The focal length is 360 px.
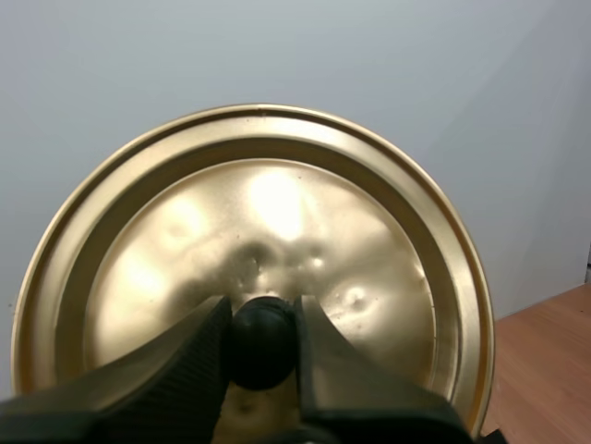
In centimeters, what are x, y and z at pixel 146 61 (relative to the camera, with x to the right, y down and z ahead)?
(-15.5, -15.9, 35.5)

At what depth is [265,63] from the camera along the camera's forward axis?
39.5cm

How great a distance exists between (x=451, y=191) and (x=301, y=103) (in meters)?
0.27

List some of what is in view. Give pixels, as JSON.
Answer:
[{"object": "lid", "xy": [278, 223]}]

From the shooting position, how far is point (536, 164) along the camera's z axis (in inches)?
22.92

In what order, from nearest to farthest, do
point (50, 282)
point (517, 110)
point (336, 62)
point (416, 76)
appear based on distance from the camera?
point (50, 282) < point (336, 62) < point (416, 76) < point (517, 110)

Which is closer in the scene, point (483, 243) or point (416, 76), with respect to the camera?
point (416, 76)

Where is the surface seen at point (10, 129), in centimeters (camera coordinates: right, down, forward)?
(-27.7, -8.7, 33.7)

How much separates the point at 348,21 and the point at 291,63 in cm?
8.3

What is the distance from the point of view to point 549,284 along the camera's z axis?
0.70 metres

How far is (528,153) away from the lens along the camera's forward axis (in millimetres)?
569

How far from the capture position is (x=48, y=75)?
0.33 m

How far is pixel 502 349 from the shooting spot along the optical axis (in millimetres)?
611

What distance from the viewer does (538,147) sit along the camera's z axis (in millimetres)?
572

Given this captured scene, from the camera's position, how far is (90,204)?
0.476 feet

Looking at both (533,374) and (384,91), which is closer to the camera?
(384,91)

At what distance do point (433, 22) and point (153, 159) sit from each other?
1.421 feet

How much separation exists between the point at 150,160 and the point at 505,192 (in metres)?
0.58
